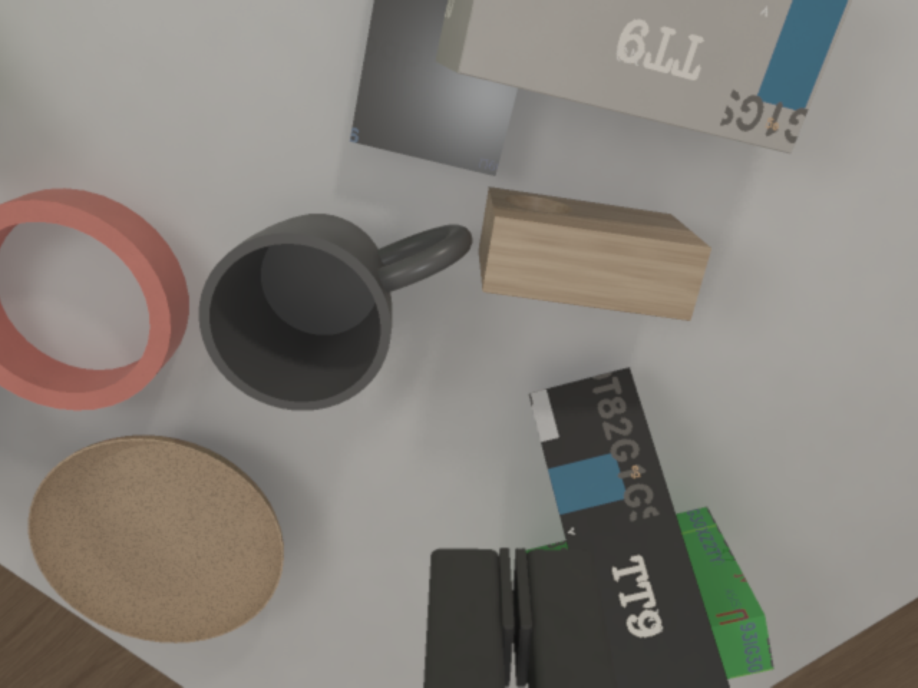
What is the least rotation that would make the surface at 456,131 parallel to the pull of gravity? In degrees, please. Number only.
90
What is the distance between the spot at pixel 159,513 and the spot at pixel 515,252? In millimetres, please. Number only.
231
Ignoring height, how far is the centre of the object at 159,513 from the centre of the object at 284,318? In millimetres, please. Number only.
153
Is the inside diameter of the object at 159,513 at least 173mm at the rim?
no
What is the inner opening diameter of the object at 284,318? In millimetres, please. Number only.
63
